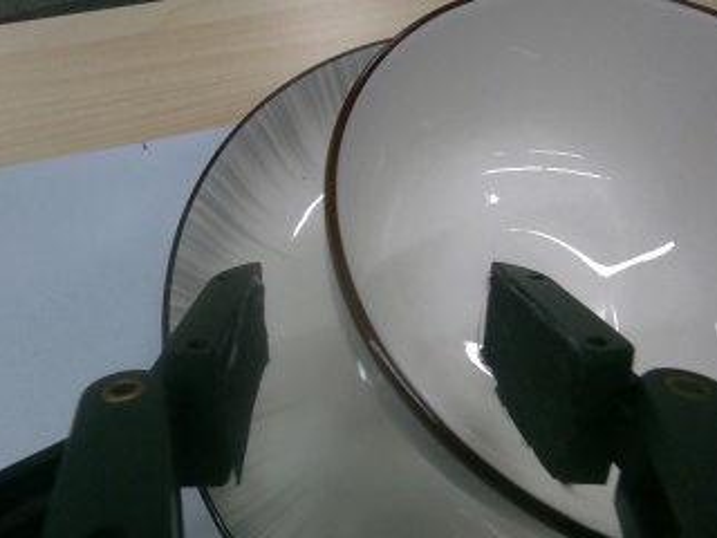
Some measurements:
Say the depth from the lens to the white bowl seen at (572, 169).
6.1 inches

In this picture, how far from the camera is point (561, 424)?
3.0 inches

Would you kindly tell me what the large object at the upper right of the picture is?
It is a glossy white bowl with a brown rim.

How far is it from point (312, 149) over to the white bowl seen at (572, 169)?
3.2 inches

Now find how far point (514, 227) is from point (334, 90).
2.8 inches

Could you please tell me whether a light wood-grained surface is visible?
Yes, it is.

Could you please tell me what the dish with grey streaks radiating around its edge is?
A plate or shallow dish

